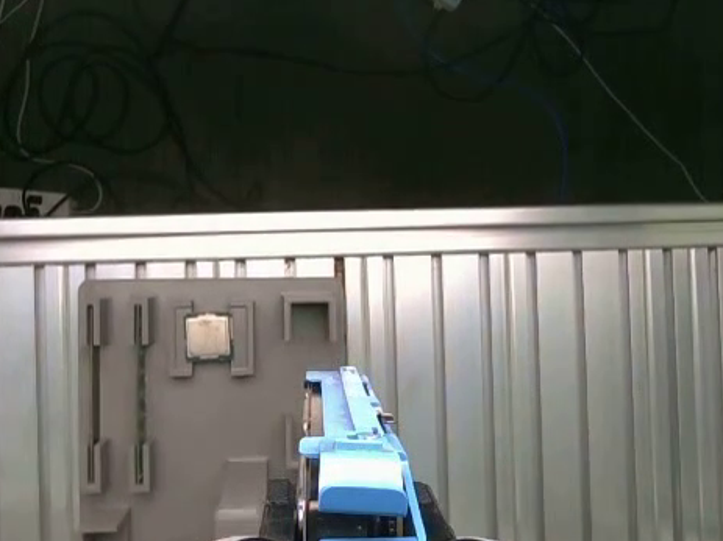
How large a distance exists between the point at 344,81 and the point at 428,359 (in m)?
0.96

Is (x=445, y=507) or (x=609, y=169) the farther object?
(x=609, y=169)

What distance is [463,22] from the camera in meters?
1.37

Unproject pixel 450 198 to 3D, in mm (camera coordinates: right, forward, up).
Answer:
(192, 1365, 157)

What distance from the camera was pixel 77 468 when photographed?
472mm

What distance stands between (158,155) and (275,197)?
0.27 m

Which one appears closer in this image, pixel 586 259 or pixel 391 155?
pixel 586 259

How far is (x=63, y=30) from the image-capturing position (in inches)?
50.11

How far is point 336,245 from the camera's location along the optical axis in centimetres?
50.2

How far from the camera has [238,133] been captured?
1309 mm

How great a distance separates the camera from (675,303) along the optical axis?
53.8 cm

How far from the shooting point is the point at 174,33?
129.5cm

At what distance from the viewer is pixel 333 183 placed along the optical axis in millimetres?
1332

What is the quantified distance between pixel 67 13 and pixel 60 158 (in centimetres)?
31.4

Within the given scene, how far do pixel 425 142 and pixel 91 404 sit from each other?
3.406 feet

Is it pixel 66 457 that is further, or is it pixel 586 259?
pixel 586 259

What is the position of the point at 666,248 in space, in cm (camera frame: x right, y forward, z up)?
(25.6, 53.7, 1.8)

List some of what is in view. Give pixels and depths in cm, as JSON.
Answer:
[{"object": "ribbed metal table", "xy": [567, 357], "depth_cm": 52.4}, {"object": "grey fixture tray", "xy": [210, 401], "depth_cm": 47.6}]
